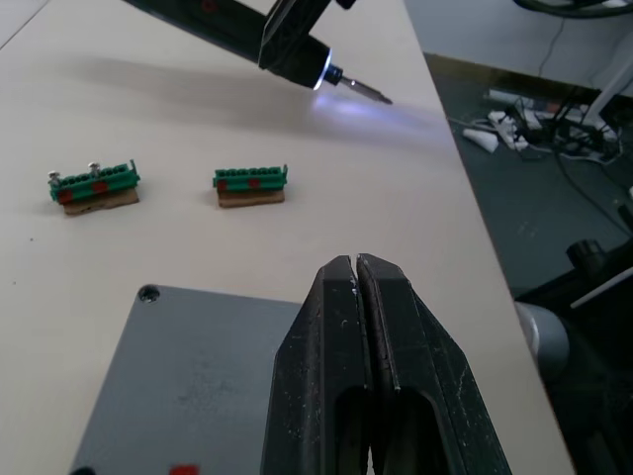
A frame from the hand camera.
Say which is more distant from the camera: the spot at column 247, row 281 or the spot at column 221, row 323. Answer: The spot at column 247, row 281
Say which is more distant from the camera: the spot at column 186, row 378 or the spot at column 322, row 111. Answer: The spot at column 322, row 111
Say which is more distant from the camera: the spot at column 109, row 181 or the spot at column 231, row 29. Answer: The spot at column 231, row 29
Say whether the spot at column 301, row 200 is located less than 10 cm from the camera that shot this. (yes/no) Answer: No
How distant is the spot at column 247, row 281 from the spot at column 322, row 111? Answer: About 16.1 cm
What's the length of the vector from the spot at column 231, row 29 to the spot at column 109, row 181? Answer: About 13.0 cm
